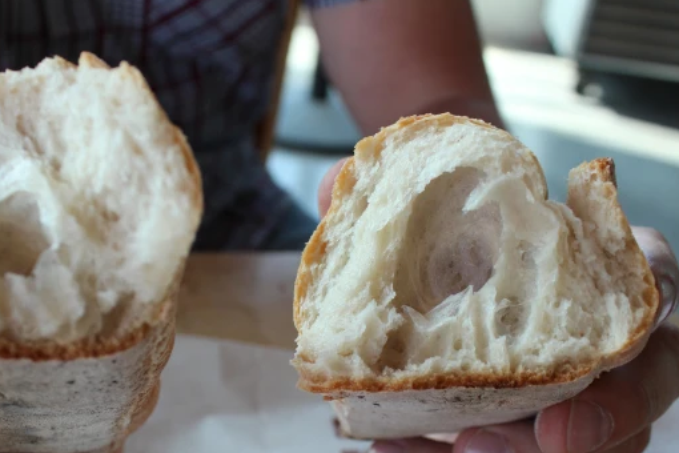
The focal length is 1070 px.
Measured across, the second bread half seen at (465,283) comes to 4 inches.
The camera's distance to the second bread half seen at (465,283) comes out to 11 inches.
